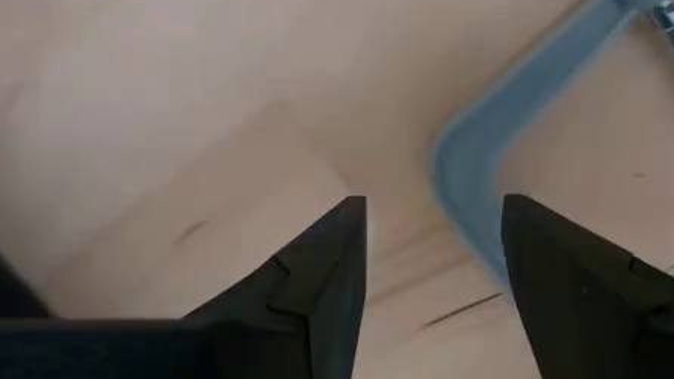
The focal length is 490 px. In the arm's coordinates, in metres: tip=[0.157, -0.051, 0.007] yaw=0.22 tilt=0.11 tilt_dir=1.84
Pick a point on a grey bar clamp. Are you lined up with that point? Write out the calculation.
Grey bar clamp: pixel (502, 118)
Going straight down, the gripper lands at: (430, 187)
Gap right in the image: about 0.018 m
Gap up in the image: about 0.018 m
Image right, in the arm's axes = (cos(yaw), sin(yaw)) = (cos(0.22), sin(0.22)) = (0.976, 0.218)
Image up, in the arm's axes = (-sin(yaw), cos(yaw)) = (-0.218, 0.976)
Move = gap right * image right + gap up * image up = 0.018 * (0.976, 0.218) + 0.018 * (-0.218, 0.976) = (0.014, 0.021) m
Target = tip + move = (0.157, -0.051) + (0.014, 0.021) = (0.171, -0.030) m
Distance to move = sqrt(0.014^2 + 0.021^2) = 0.025 m
Lined up (within 0.02 m)? 0.025 >= 0.02, so no
